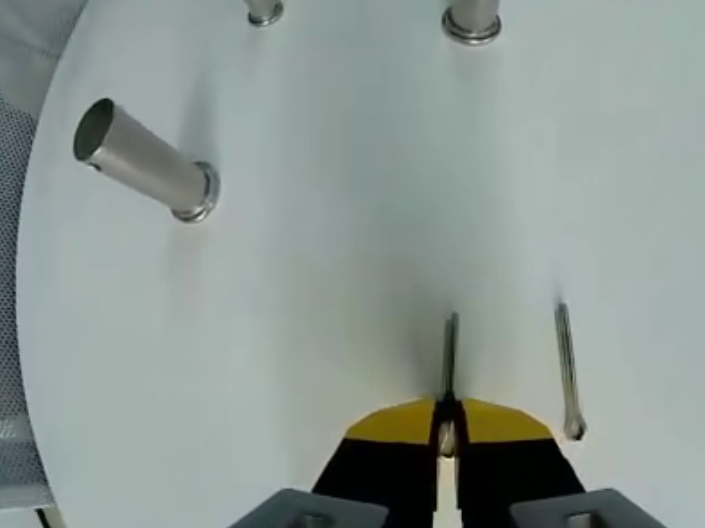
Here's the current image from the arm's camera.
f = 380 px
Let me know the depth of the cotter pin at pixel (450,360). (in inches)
4.9 in.

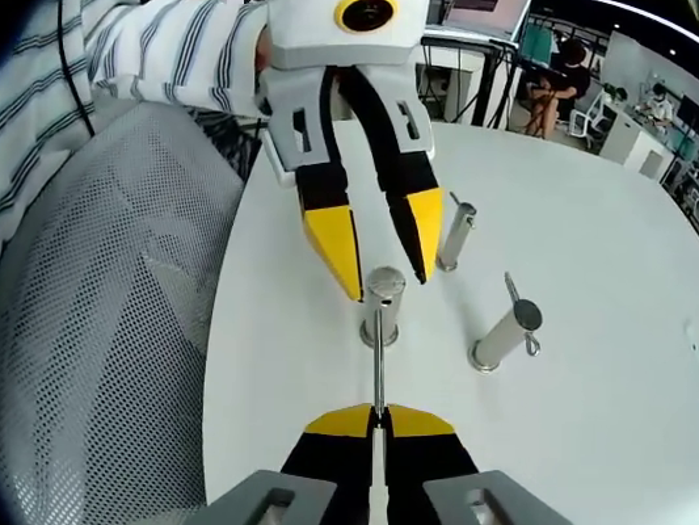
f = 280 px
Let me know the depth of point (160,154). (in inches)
8.1 in.

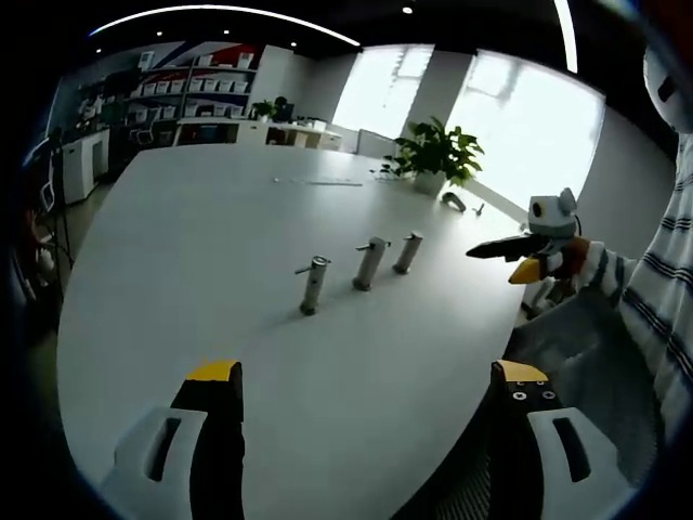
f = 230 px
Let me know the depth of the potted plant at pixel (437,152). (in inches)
34.4 in.

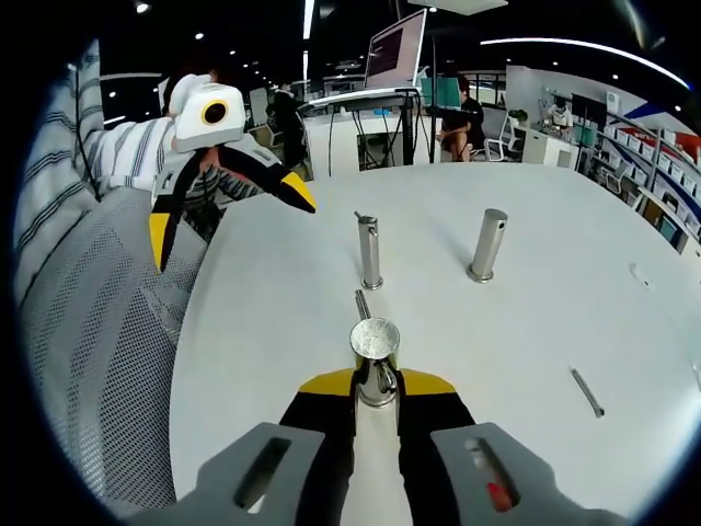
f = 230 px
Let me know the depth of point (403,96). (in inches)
16.6 in.

